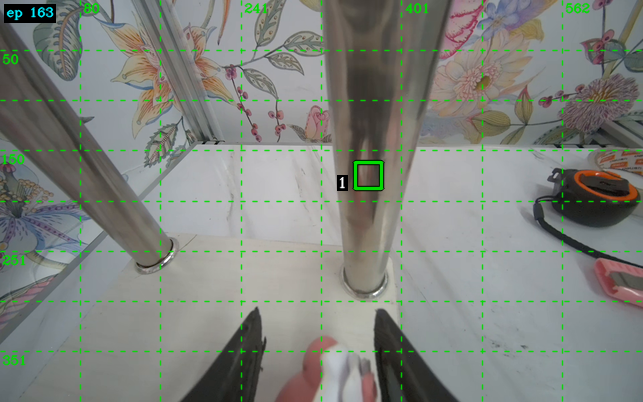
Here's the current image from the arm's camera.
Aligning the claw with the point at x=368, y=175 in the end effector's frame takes 2.0 cm to the right and 5.6 cm up.
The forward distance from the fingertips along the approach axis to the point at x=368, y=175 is 1.8 cm.
